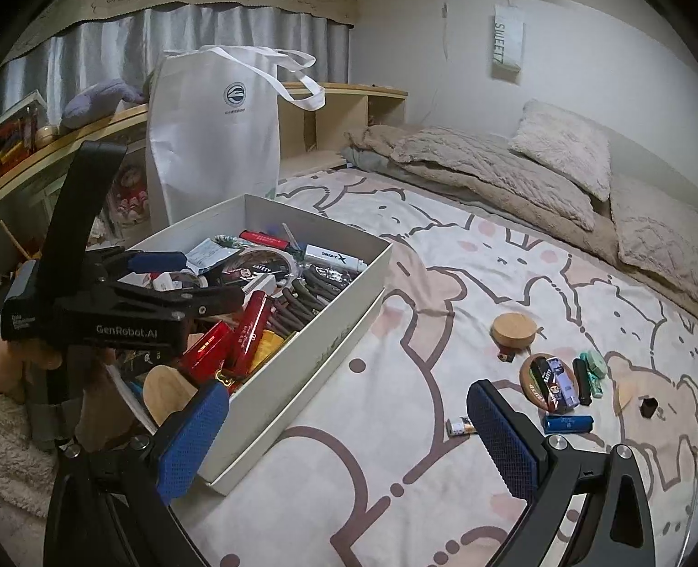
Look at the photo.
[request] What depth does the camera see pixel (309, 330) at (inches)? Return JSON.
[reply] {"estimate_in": 8.6}
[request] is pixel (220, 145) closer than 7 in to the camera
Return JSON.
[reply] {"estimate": false}
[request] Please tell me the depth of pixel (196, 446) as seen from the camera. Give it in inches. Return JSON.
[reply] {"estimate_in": 2.9}
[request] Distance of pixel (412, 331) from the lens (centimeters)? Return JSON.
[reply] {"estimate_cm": 36.7}
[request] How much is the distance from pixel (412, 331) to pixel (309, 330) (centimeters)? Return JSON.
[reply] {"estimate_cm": 19.1}
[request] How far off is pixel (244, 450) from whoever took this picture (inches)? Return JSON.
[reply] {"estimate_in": 7.3}
